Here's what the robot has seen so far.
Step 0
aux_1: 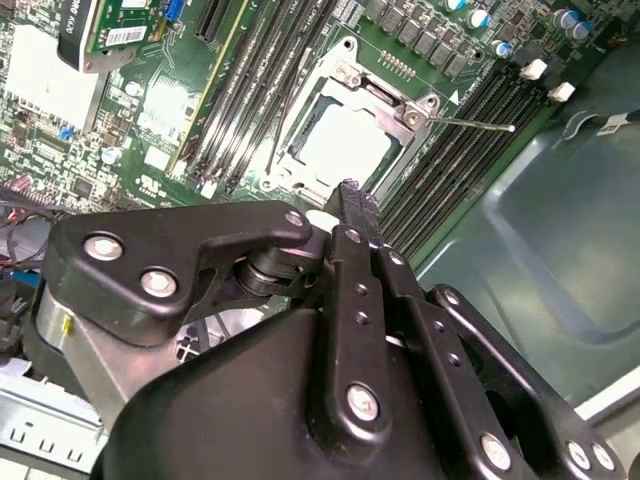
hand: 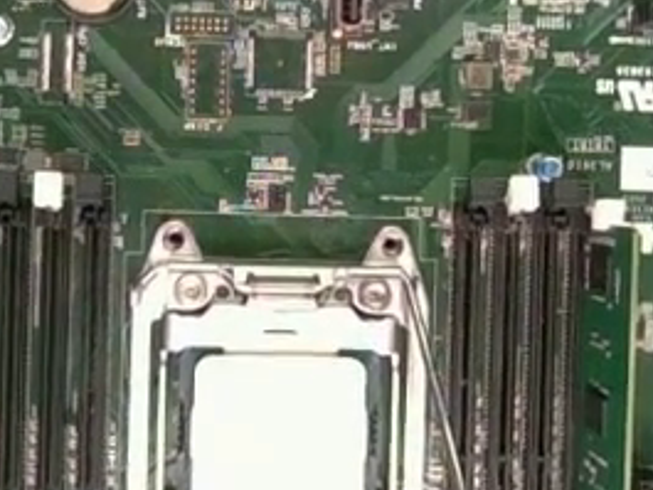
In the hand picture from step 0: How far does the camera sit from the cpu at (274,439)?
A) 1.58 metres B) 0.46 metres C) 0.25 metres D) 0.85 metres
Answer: C) 0.25 metres
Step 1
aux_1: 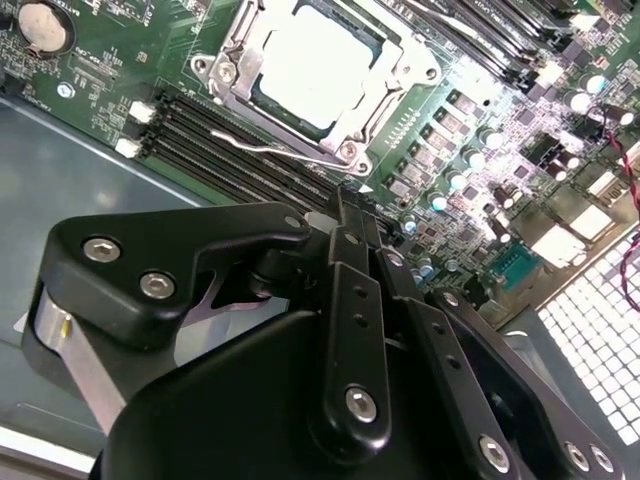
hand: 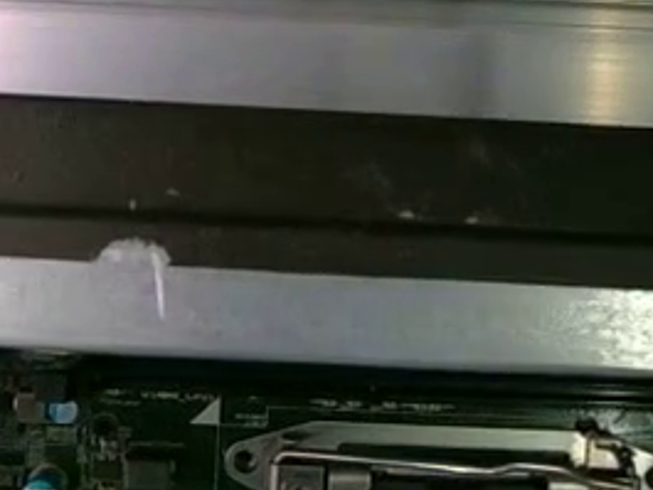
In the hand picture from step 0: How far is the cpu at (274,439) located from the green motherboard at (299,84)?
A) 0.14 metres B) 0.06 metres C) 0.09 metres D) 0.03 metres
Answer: C) 0.09 metres
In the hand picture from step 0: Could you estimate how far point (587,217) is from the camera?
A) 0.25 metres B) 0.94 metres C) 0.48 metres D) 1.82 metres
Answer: A) 0.25 metres
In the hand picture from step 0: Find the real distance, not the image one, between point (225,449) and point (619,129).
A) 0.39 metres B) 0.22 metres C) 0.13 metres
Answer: C) 0.13 metres
